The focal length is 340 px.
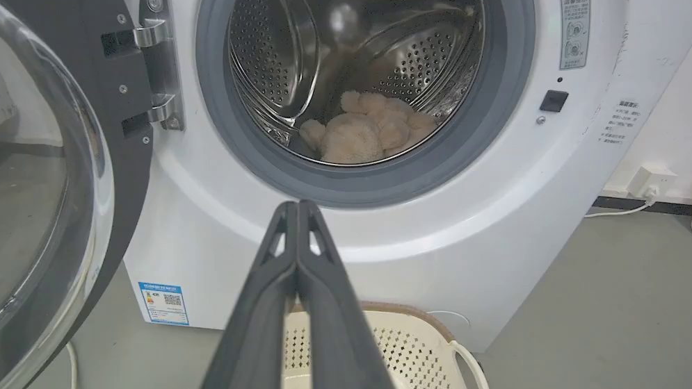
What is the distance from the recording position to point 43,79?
166mm

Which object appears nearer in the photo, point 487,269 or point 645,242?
point 487,269

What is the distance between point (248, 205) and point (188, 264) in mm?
138

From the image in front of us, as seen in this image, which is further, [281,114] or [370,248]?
[281,114]

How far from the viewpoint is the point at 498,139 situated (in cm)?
40.8

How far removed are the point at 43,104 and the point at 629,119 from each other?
513mm

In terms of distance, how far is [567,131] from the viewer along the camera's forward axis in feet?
1.295

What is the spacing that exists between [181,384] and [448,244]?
471mm

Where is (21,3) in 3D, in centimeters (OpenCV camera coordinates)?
(-20.7, -12.3, 18.5)

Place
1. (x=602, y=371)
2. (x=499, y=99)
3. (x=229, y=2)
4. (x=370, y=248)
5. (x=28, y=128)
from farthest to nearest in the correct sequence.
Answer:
(x=602, y=371) > (x=370, y=248) > (x=499, y=99) > (x=229, y=2) > (x=28, y=128)

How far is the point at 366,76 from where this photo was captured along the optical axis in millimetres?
728

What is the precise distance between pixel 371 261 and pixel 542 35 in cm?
32.4

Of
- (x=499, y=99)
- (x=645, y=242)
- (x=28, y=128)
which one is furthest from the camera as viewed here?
(x=645, y=242)

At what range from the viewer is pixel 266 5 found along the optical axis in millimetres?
617

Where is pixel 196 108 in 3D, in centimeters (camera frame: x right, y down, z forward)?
(-17.0, -9.7, 36.3)

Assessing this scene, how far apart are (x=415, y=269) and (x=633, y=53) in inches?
13.18

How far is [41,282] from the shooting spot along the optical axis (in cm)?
24.3

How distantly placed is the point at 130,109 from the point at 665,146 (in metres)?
1.338

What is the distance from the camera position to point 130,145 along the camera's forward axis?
301 millimetres

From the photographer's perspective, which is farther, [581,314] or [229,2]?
[581,314]

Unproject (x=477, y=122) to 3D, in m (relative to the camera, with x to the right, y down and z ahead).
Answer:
(0.145, -0.081, 0.400)

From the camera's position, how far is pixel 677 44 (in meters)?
0.331

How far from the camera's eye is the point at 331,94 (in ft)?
2.437
